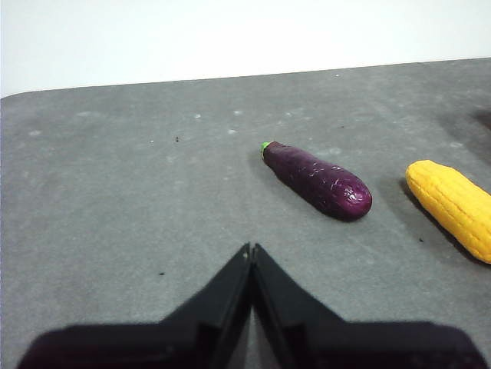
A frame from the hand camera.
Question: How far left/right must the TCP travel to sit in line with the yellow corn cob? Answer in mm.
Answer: Right: 165 mm

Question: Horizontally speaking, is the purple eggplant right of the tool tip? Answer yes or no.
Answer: Yes

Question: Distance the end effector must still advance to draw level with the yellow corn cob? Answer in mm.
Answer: About 148 mm

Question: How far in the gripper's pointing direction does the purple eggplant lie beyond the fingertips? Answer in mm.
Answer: About 191 mm

